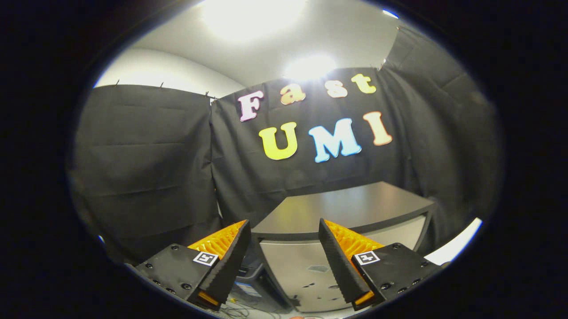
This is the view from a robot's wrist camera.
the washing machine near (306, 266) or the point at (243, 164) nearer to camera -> The washing machine near (306, 266)
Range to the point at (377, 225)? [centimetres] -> 21.2 cm
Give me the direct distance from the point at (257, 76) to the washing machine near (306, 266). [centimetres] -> 334.3 cm
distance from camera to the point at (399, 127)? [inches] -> 34.2 in
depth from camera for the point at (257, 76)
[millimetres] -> 2460 mm
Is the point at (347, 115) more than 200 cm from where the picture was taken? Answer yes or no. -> No
